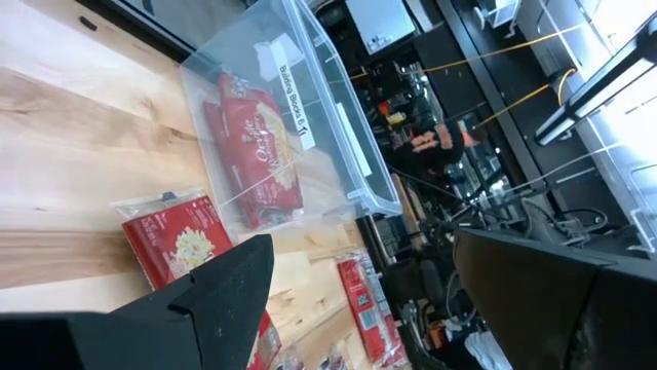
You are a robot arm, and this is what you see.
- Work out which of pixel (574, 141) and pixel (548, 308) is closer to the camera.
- Should be pixel (548, 308).
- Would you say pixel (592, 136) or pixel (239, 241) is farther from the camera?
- Pixel (592, 136), by depth.
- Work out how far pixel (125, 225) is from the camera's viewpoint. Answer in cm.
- It's 21.0 cm away.
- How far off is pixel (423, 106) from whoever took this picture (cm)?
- Roughly 430.9 cm.
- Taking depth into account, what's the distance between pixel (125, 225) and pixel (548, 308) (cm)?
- 22.6 cm or so.
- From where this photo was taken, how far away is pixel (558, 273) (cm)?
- It's 6.5 cm away.
